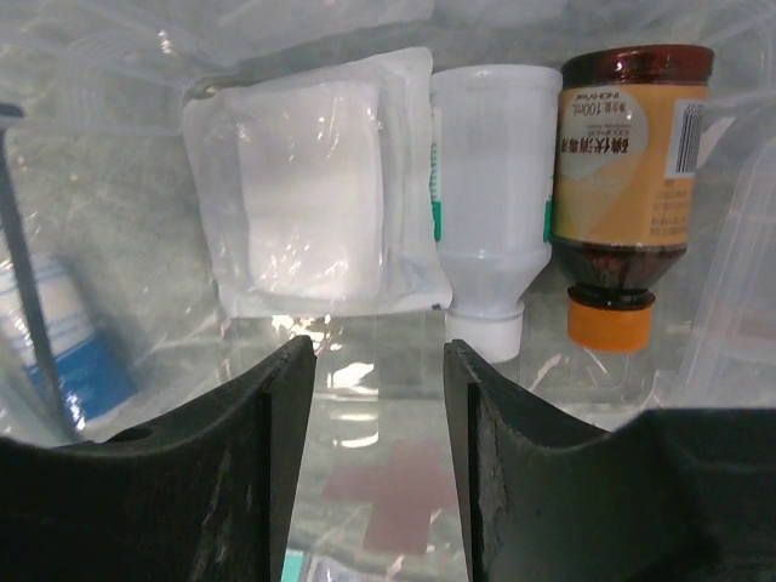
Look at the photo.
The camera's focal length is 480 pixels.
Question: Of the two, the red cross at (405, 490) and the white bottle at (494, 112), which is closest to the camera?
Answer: Should be the white bottle.

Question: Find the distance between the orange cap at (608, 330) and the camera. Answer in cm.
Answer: Looks like 16.7 centimeters.

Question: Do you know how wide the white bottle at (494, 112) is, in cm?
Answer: Something like 3.7 centimeters.

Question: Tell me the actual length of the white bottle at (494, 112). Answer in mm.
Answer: It measures roughly 99 millimeters.

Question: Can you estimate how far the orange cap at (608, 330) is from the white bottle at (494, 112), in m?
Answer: Somewhere around 0.085 meters.

